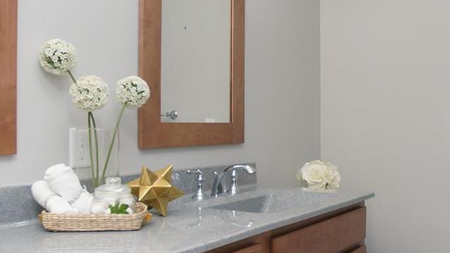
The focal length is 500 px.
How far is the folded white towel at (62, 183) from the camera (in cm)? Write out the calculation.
Opposite edges: (51, 166), (76, 199)
Actual size ≈ 11.4 cm
Apparent size = sqrt((76 - 51)^2 + (199 - 166)^2) = 41 px
Depth = focal length * actual size / apparent size = 500 * 11.4 / 41 = 139.0 cm
